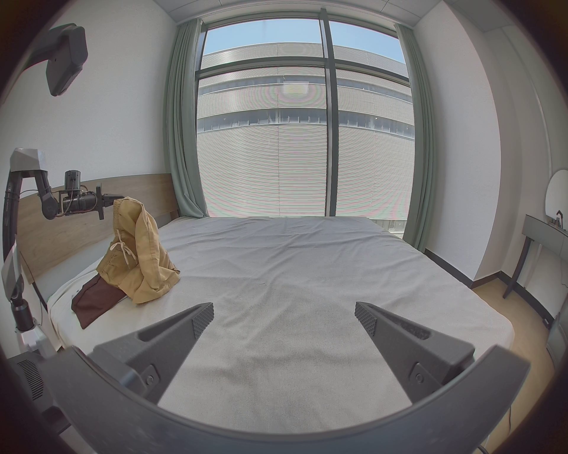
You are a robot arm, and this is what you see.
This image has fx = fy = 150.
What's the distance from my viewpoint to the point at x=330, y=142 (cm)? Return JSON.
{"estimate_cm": 131.1}
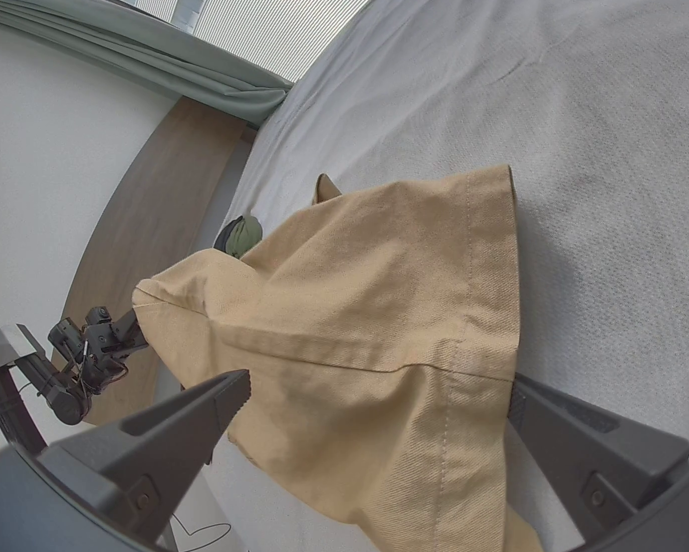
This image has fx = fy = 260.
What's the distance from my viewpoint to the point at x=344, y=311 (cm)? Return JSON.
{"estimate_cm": 10.7}
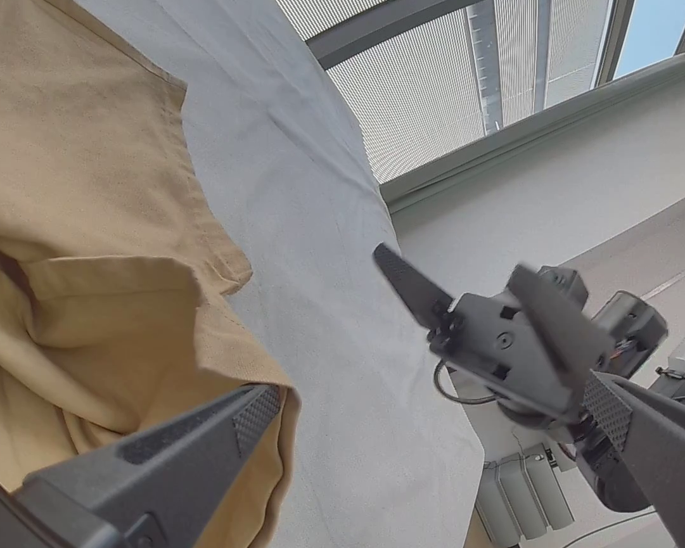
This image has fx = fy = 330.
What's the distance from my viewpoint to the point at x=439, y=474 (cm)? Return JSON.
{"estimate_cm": 53.5}
